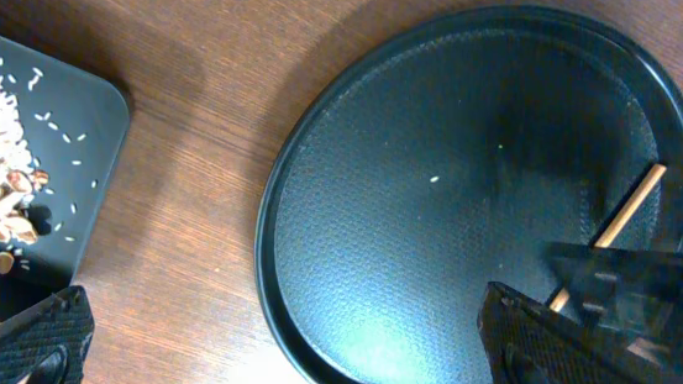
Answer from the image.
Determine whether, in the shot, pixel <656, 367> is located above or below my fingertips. Below.
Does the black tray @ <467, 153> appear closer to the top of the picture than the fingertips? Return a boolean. True.
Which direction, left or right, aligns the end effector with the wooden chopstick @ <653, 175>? Right.
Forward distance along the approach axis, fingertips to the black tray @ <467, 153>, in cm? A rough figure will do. 22cm.
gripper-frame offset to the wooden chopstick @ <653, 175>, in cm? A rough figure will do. Right by 30cm, down by 8cm, forward by 22cm.
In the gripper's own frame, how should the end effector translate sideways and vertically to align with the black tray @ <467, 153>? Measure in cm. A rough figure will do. Right by 14cm, down by 6cm.
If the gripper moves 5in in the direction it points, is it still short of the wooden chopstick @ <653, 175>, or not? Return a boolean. True
